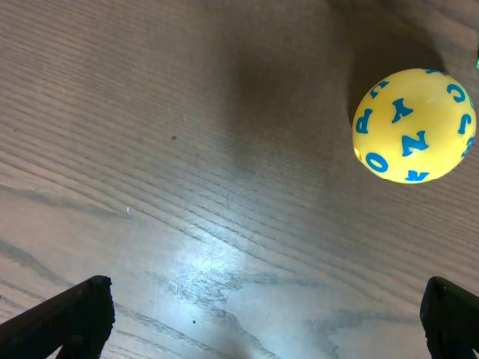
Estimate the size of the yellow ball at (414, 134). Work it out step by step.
True size ≈ 6.1 cm
Endpoints: (414, 69), (414, 182)
Size in the image = 182 - 69 = 113 px
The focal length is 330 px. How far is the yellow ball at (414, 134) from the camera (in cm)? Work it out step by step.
Distance from the camera = focal length · true size / size in the image = 330 · 6.1 / 113 = 17.8 cm
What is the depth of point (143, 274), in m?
0.238
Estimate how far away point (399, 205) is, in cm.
22.9
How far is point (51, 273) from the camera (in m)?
0.239
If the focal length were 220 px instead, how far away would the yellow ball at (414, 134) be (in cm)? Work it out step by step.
Distance from the camera = focal length · true size / size in the image = 220 · 6.1 / 113 = 11.9 cm
